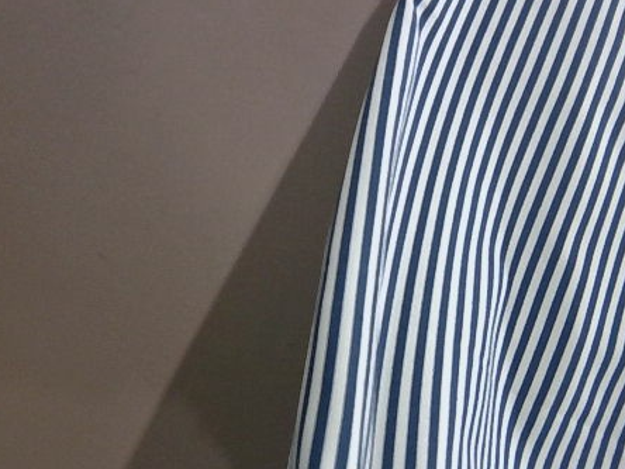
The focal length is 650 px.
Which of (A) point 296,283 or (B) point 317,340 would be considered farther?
(A) point 296,283

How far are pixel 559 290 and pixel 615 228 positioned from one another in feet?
0.11

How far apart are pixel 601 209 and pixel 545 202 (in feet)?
0.08

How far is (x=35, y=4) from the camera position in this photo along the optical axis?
23.3 centimetres

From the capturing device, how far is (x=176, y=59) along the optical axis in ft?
0.78

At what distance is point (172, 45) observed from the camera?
0.780ft

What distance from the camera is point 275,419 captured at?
22.6 centimetres

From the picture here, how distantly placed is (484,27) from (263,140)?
0.10 metres

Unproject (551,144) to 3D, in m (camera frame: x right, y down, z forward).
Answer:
(0.090, -0.034, 0.251)

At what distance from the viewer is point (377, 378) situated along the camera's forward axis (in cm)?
20.5

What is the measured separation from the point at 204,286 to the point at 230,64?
0.08m

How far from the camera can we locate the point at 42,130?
0.748 ft

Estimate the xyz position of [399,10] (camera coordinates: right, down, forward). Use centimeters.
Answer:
(3.2, -8.3, 24.9)

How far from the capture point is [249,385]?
22.6cm

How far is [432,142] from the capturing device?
0.779 feet

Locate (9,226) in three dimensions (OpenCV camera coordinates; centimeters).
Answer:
(-10.4, -0.3, 22.3)

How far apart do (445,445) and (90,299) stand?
128 mm

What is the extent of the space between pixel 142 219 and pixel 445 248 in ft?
0.35

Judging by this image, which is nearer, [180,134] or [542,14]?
[180,134]

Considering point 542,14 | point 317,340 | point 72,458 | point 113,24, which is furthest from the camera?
point 542,14

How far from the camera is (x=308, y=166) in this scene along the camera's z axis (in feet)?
0.78

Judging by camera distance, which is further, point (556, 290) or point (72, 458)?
point (556, 290)

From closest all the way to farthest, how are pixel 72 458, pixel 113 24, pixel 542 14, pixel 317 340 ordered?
1. pixel 317 340
2. pixel 72 458
3. pixel 113 24
4. pixel 542 14
